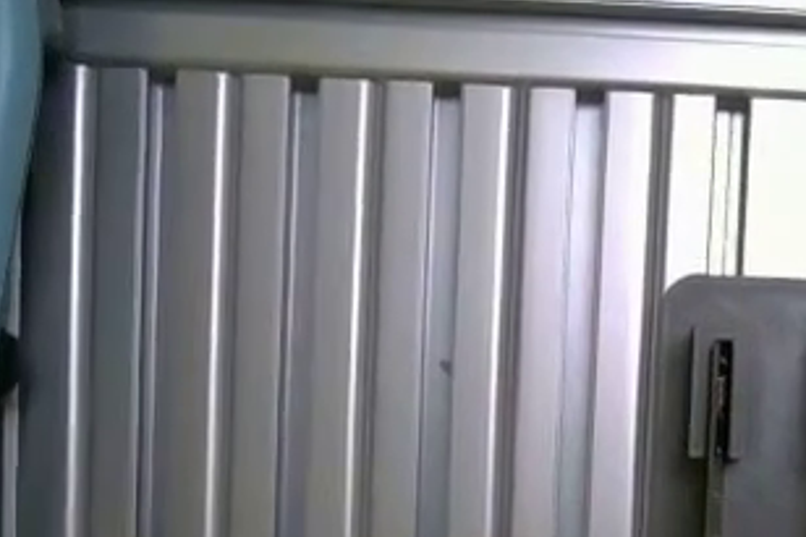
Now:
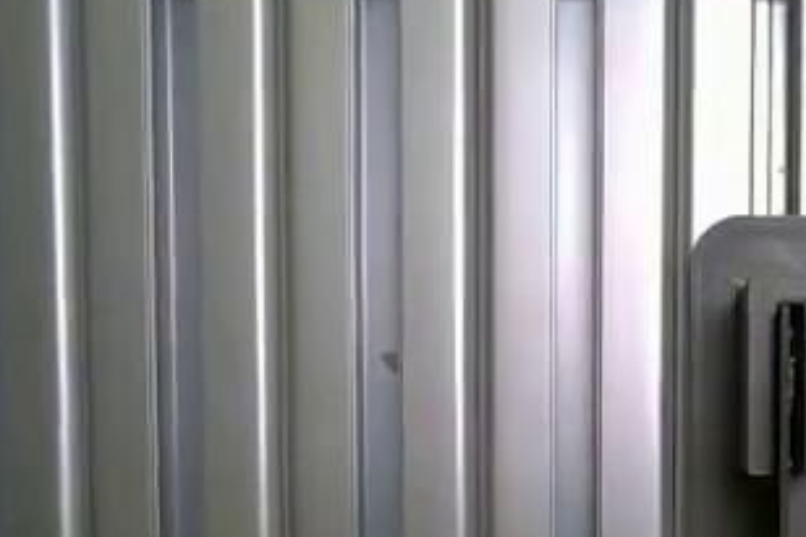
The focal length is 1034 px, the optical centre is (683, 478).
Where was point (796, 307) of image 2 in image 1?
[726, 343]
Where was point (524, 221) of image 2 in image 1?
[544, 271]
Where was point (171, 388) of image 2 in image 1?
[289, 380]
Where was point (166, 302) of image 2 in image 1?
[288, 319]
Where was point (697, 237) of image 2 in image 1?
[667, 286]
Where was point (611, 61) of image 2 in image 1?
[611, 159]
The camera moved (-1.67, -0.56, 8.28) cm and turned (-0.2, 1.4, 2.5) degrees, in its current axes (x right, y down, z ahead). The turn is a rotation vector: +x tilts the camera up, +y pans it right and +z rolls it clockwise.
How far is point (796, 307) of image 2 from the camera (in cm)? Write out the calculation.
In image 1: (726, 343)
Lens distortion: small
Without the rotation = (726, 343) rotated by (0.2, -1.4, -2.5) degrees = (695, 338)
Shift in x = 695 - 796 = -101 px
Pixels from centre = 695 - 683 = 12 px
Depth = (focal length · move right - pixels from centre · move ahead) / shift = (1034 · (-1.67) - 12 · 8.28) / (-101) = (-1726.78 - 99.36) / (-101) = -1826.14 / (-101) = 18.1 cm
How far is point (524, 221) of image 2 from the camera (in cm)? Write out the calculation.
In image 1: (544, 271)
Lens distortion: small
Without the rotation = (544, 271) rotated by (0.2, -1.4, -2.5) degrees = (509, 273)
Shift in y = 273 - 221 = 52 px
Pixels from centre = 273 - 478 = -205 px
Depth = (focal length · move down - pixels from centre · move ahead) / shift = (1034 · (-0.56) - (-205) · 8.28) / 52 = (-579.04 - (-1697.4)) / 52 = 1118.36 / 52 = 21.5 cm
